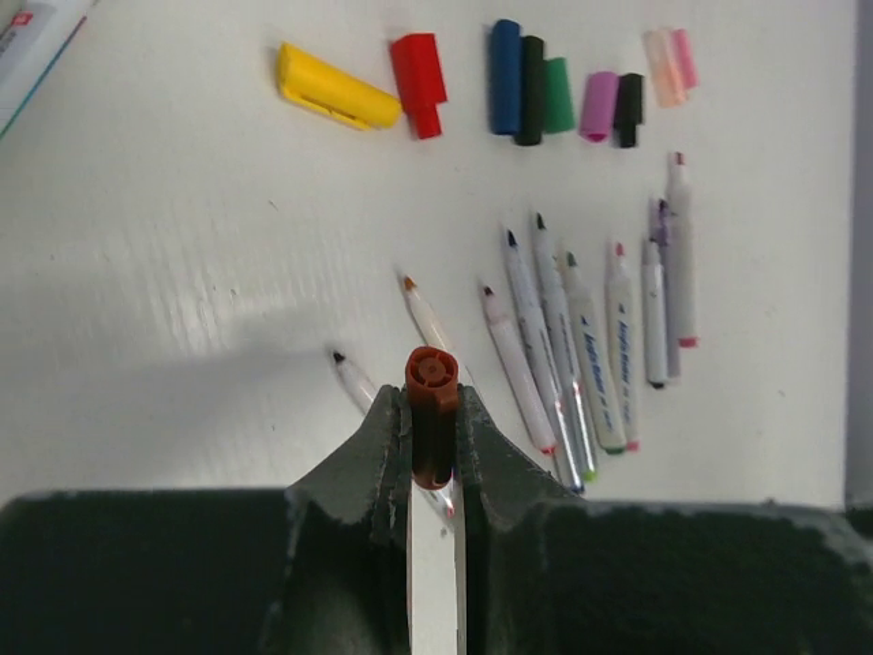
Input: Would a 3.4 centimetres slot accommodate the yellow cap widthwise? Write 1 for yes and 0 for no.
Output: 1
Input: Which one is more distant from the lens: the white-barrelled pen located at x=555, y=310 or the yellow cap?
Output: the white-barrelled pen
